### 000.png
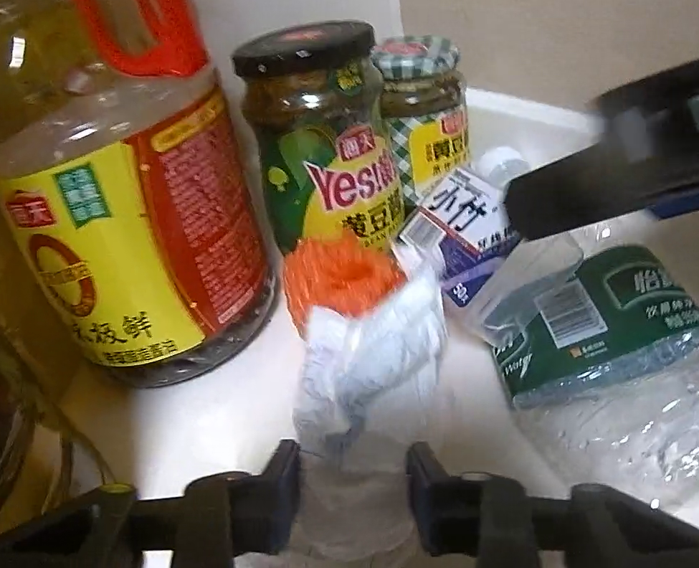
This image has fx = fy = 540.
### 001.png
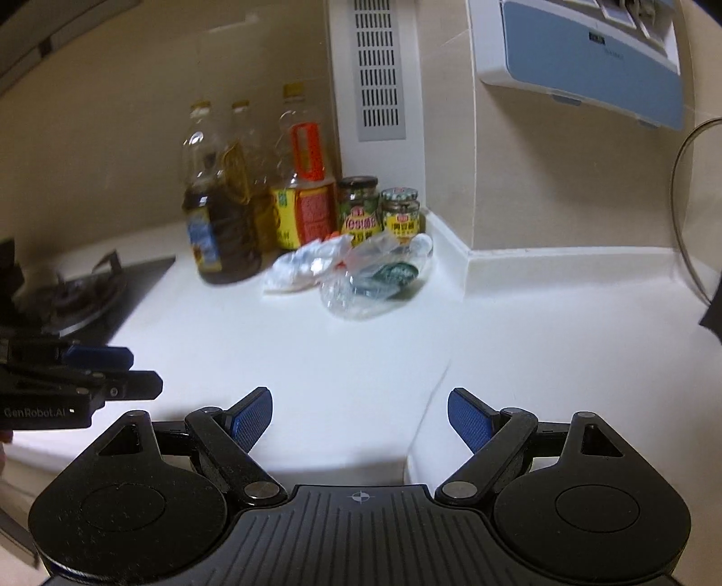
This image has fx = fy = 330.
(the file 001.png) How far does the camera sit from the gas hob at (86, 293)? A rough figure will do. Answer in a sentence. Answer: From the lens, the gas hob at (86, 293) is about 434 millimetres away.
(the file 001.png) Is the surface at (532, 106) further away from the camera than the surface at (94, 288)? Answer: no
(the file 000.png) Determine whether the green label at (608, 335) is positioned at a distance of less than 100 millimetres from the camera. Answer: no
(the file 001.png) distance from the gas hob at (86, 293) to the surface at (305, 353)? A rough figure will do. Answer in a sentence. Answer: The actual distance between the gas hob at (86, 293) and the surface at (305, 353) is close to 426 millimetres.
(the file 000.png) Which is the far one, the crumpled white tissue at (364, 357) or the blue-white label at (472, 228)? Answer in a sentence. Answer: Between the crumpled white tissue at (364, 357) and the blue-white label at (472, 228), the one lying at greater depth is the blue-white label.
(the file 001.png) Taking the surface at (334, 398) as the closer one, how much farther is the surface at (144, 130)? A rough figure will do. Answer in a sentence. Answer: Relative to the surface at (334, 398), the surface at (144, 130) is further back by 276 millimetres.
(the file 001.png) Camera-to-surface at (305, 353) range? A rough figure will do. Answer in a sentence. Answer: The z-distance from the camera to the surface at (305, 353) is 340 millimetres.
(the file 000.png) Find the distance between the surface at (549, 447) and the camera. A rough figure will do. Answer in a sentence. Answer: In camera coordinates, the surface at (549, 447) has a depth of 180 millimetres.
